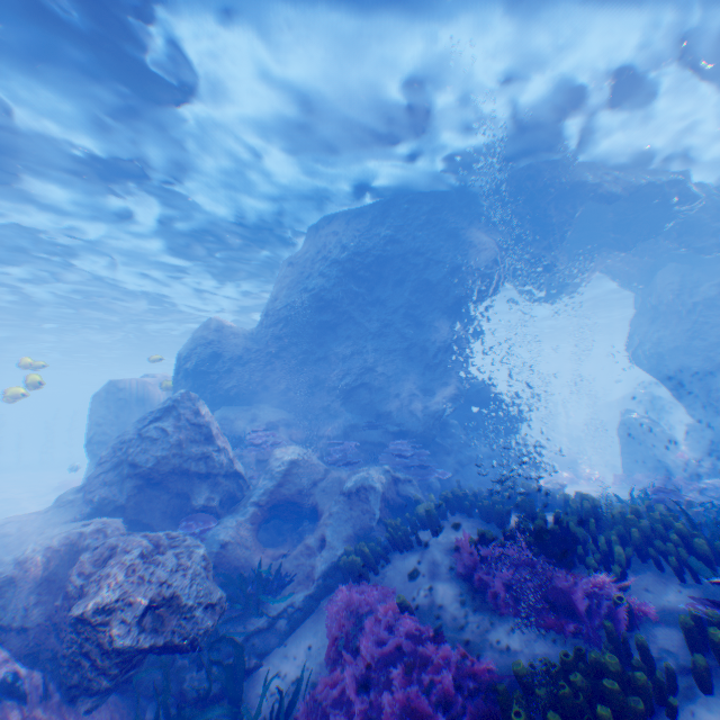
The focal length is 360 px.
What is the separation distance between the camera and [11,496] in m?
24.2

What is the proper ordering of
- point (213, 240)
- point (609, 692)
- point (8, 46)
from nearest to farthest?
point (609, 692), point (8, 46), point (213, 240)

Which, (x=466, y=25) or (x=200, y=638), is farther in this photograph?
(x=466, y=25)

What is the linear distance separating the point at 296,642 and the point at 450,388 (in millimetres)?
9180

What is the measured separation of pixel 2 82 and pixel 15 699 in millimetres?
12567

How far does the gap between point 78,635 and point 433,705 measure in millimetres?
4502

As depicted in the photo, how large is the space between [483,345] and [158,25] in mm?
50963

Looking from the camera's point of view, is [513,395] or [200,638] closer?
[200,638]

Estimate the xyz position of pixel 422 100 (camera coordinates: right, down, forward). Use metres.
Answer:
(1.74, -7.22, 10.02)

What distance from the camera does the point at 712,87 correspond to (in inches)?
400

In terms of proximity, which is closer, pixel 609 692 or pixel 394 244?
pixel 609 692

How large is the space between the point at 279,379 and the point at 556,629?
11.6 meters

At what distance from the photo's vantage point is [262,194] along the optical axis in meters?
13.8

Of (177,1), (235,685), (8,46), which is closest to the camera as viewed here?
(235,685)

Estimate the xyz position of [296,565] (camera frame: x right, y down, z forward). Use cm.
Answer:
(-143, 462, 809)

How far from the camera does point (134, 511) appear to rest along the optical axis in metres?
8.52

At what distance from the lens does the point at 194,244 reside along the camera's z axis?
57.2ft

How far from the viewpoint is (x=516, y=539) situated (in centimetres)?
653

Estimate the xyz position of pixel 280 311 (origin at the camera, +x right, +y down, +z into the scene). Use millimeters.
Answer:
(-3184, -1965, 14453)

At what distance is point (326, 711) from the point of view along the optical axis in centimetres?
477

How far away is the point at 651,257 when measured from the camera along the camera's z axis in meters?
17.0

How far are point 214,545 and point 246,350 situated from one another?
822cm

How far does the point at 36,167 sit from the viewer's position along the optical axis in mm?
11664
